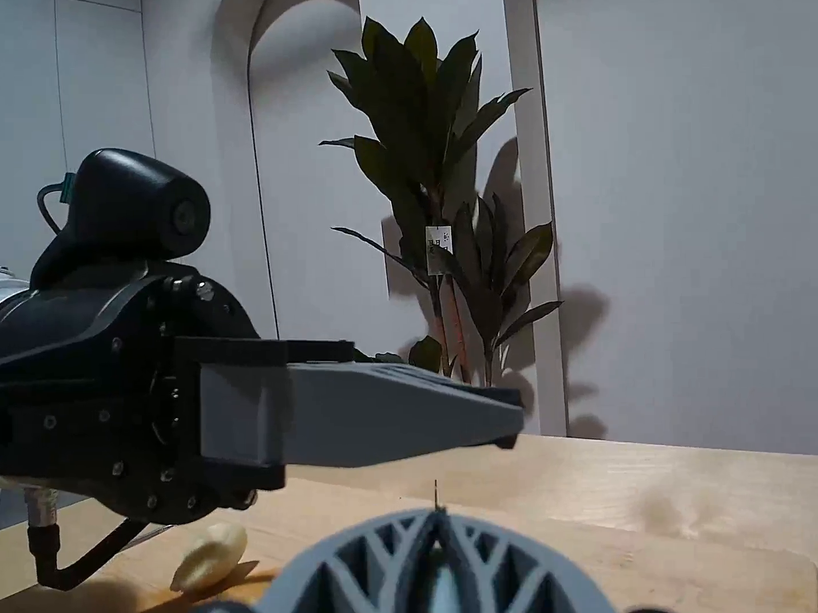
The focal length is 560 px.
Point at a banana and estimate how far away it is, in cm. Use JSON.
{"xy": [213, 556], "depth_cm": 26.3}
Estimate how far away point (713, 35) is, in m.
1.304
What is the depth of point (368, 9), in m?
1.646
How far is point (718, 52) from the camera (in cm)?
130.9
